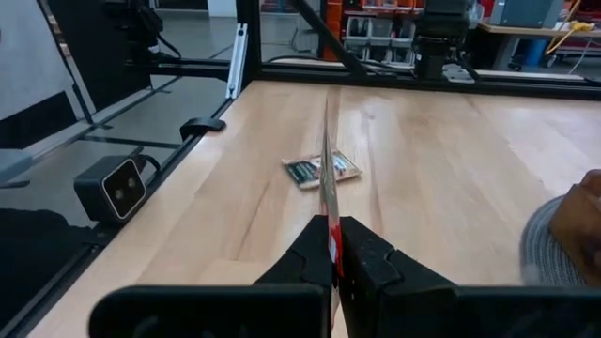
* **pixel (368, 35) z-depth:** 223 cm
* **pixel (87, 73) observed depth:** 232 cm
* **real distance pixel (30, 23) to pixel (231, 228):** 251 cm
